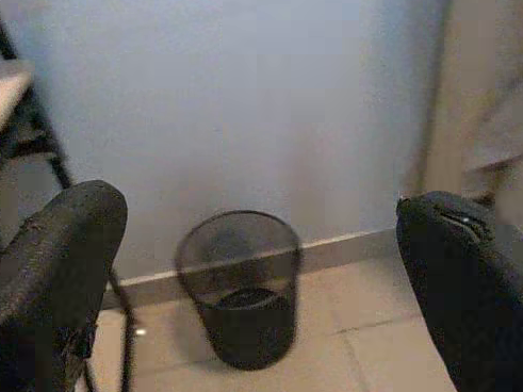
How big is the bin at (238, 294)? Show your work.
Actual size ≈ 32.5 cm
Edges: (238, 210), (238, 369)
Apparent size = 369 - 210 = 159 px
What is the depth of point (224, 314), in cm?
81.0
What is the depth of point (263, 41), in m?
0.751
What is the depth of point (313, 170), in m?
0.907
